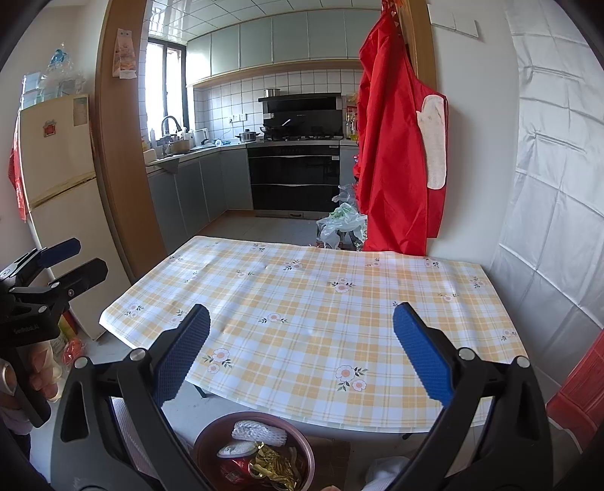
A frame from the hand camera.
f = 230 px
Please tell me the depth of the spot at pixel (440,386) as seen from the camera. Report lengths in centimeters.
6.3 cm
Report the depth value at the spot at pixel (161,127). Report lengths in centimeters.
179.9 cm
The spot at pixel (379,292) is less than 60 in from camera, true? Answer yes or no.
yes
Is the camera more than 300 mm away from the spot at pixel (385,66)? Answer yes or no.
yes
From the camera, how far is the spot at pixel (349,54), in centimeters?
166.2 cm
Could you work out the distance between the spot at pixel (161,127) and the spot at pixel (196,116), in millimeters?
776 mm
